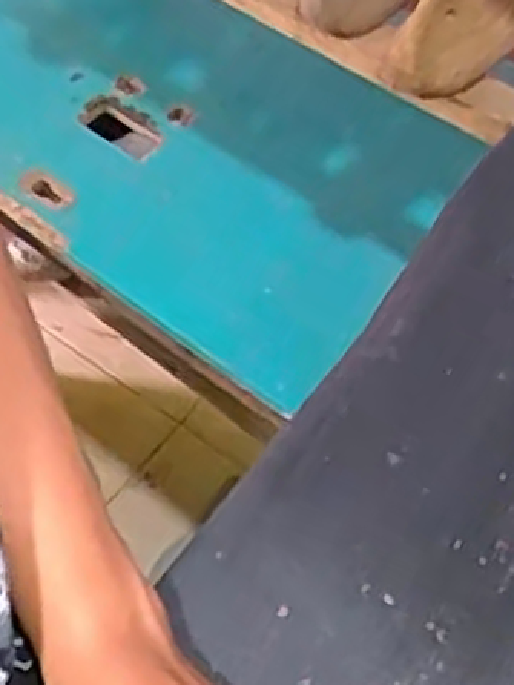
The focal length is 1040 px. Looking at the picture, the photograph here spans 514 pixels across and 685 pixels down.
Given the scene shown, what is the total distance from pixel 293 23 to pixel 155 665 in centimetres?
47.7

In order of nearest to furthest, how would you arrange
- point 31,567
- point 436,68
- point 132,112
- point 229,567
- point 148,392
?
point 31,567, point 229,567, point 436,68, point 132,112, point 148,392

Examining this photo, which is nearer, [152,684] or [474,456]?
[152,684]

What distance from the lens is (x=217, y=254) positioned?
93.0 cm

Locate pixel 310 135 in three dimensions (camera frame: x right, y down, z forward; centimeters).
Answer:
(5.1, -20.3, 103.5)

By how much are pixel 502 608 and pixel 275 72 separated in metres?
0.695

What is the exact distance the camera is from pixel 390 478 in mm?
502

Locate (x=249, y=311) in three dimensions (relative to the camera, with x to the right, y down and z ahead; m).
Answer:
(-0.008, -0.027, 0.896)

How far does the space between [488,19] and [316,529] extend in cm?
34.0

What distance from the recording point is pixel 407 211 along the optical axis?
39.14 inches

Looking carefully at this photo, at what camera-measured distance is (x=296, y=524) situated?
489 millimetres

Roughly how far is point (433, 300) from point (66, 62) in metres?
0.662

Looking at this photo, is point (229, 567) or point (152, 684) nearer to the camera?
point (152, 684)

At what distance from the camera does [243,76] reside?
3.477 ft

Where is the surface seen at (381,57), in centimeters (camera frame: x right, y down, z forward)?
(7.9, -18.4, 68.4)

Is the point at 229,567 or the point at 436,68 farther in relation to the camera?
the point at 436,68

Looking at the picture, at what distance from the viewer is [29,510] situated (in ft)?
1.285

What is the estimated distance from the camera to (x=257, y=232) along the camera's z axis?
3.104 feet

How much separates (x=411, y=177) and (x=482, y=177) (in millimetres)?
375

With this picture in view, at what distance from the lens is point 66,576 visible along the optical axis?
15.42 inches

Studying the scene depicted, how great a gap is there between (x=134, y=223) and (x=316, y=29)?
0.307 m

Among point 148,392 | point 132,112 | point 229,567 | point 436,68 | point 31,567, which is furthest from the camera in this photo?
point 148,392

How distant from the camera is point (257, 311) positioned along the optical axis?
2.933ft
